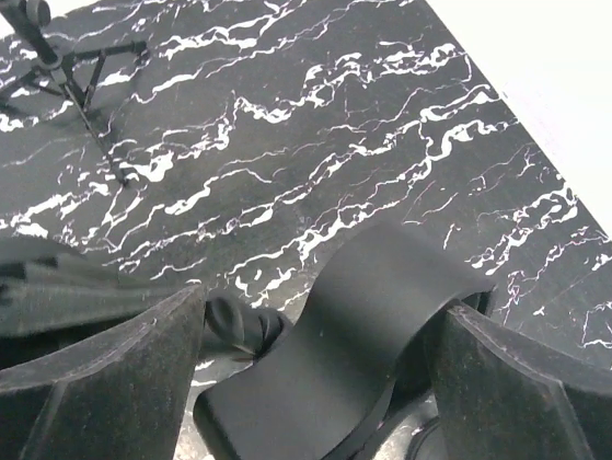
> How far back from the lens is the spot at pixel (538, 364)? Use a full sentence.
The range from the camera to the spot at pixel (538, 364) is 80 mm.
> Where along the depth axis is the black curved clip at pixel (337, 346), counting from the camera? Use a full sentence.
The depth of the black curved clip at pixel (337, 346) is 140 mm.
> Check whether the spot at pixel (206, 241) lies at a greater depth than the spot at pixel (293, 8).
Nope
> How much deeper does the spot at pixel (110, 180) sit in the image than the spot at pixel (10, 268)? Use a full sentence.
The difference in camera distance, the spot at pixel (110, 180) minus the spot at pixel (10, 268), is 301 mm.
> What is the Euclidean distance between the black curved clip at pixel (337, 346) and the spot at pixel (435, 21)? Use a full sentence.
The 3D distance between the black curved clip at pixel (337, 346) and the spot at pixel (435, 21) comes to 554 mm.
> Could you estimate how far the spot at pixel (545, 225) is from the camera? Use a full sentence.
The camera sees the spot at pixel (545, 225) at a depth of 497 mm.
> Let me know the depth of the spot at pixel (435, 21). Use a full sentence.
Measured from the camera, the spot at pixel (435, 21) is 567 mm away.
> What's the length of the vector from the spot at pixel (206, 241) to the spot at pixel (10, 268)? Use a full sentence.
A straight line from the spot at pixel (206, 241) to the spot at pixel (10, 268) would be 290 mm long.
